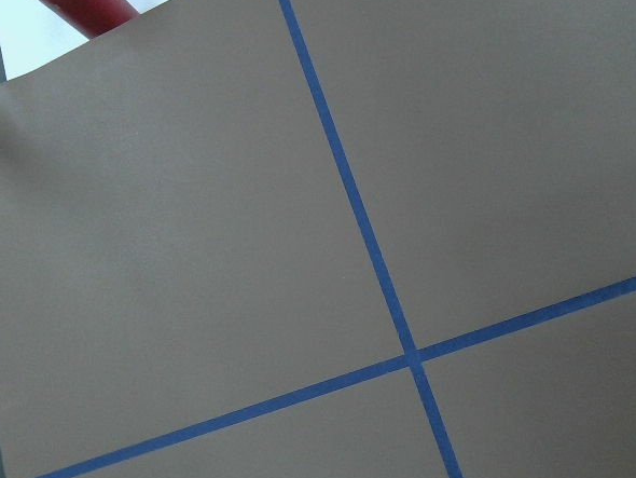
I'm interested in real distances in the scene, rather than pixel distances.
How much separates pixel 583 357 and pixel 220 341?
0.29 m

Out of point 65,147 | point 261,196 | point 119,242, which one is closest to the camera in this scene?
point 261,196

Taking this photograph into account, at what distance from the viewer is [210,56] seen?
1.583 ft

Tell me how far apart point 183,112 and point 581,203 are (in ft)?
1.17

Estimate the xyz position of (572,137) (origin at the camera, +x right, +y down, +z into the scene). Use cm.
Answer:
(19.9, -7.9, 38.9)

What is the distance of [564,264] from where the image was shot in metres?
0.38

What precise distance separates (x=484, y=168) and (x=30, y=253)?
1.427 ft

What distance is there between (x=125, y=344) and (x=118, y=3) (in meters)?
0.38

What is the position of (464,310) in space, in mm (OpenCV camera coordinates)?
(115, 56, 390)

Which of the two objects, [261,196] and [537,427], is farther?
[261,196]

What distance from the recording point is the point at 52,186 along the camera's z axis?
50.6 cm

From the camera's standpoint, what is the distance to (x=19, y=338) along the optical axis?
1.603ft

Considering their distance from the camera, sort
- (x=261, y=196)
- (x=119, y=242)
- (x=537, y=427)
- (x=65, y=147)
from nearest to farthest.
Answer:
(x=537, y=427) → (x=261, y=196) → (x=119, y=242) → (x=65, y=147)

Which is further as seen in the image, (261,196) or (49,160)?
(49,160)

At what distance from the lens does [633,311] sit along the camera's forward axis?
0.36 metres

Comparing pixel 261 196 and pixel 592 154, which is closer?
pixel 592 154

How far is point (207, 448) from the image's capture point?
1.397 feet

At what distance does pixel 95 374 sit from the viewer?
46.3cm

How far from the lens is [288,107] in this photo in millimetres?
454

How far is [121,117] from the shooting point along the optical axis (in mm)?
498

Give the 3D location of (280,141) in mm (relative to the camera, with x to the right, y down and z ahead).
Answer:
(-33, -87, 451)

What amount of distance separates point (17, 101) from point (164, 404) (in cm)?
35.3

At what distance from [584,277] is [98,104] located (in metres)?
0.47
